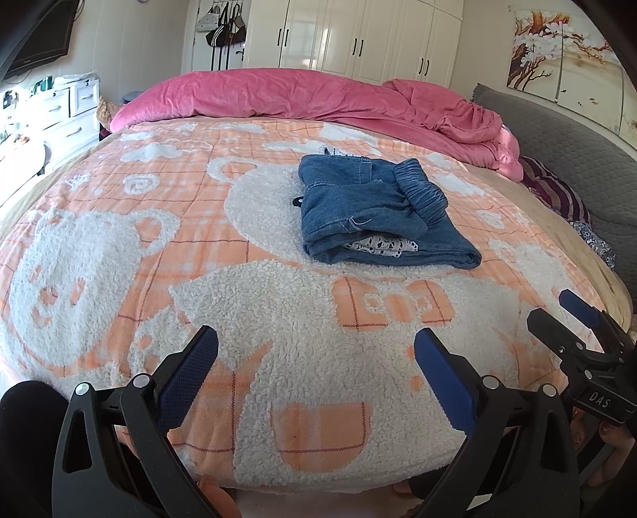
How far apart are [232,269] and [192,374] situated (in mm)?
109

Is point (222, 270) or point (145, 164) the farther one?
point (145, 164)

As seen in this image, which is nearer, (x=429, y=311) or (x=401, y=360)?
(x=401, y=360)

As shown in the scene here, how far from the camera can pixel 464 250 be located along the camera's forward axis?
21.7cm

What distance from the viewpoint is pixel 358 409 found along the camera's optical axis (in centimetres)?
12.4

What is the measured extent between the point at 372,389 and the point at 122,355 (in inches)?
6.41

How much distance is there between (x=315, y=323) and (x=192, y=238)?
0.437 feet

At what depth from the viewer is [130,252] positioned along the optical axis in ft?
0.561

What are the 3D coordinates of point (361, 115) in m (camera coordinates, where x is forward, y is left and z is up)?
(0.740, -0.159, 0.517)

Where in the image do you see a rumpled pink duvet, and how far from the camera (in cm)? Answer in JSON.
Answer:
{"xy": [303, 96], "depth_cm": 71.0}

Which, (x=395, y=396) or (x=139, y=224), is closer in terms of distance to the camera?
(x=395, y=396)

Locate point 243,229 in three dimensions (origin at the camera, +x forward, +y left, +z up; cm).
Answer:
(21.7, 6.7, 3.0)

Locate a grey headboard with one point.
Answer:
[577,148]

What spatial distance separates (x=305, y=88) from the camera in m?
0.705

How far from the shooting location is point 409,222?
0.179m

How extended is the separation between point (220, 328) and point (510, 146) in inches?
55.53

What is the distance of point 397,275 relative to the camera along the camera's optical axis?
0.205 metres

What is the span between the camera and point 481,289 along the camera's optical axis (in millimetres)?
206

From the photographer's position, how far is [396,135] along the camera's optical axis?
0.738 metres
